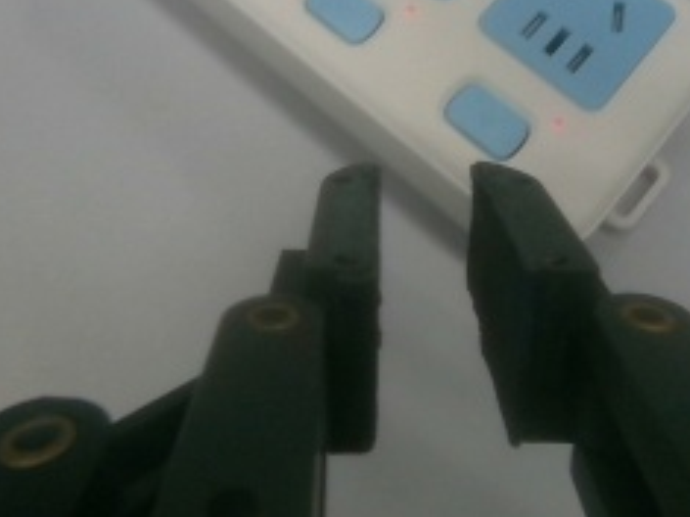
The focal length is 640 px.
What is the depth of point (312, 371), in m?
0.064
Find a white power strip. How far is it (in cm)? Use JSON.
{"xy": [477, 33], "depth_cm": 14.4}
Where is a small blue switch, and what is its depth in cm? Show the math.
Position in the image: (485, 118)
Endpoints: (456, 94), (518, 147)
Size in the image = √((518 - 456)² + (147 - 94)²) = 82 px
Real size ≈ 1.8 cm
Distance from the camera = focal length × real size / size in the image = 640 × 1.8 / 82 = 14.0 cm
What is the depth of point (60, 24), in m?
0.179
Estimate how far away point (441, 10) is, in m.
0.146
